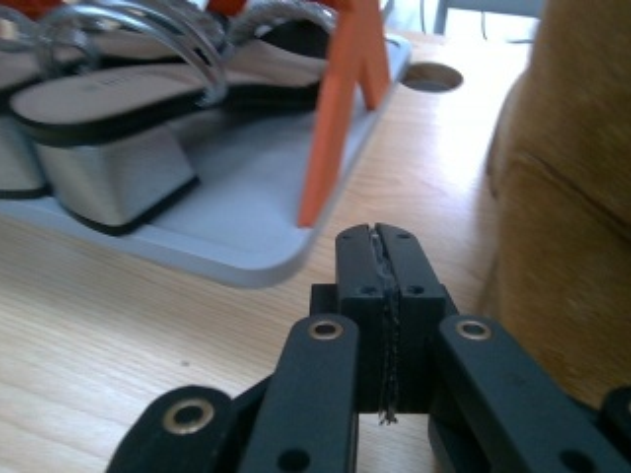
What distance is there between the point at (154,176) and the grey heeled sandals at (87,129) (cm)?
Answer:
about 3.5 centimeters
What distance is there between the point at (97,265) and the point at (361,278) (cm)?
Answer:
about 15.4 centimeters
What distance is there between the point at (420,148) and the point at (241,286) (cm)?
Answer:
about 13.6 centimeters
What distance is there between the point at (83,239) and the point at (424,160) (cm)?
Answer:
about 18.1 centimeters
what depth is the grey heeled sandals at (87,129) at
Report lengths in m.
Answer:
about 0.161 meters
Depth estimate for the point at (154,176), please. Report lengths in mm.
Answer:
about 191 millimeters
